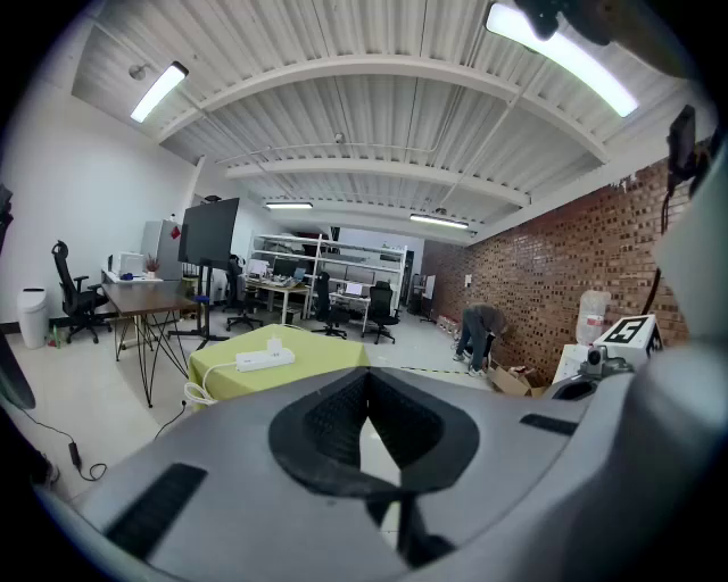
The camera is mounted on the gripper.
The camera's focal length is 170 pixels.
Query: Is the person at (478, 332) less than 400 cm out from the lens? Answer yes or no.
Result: yes
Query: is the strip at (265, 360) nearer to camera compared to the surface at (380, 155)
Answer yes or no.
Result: yes
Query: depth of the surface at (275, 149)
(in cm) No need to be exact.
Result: I'd estimate 203 cm.
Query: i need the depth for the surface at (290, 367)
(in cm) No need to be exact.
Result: Somewhere near 58 cm.
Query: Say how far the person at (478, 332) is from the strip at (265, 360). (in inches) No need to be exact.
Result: About 100 in apart.
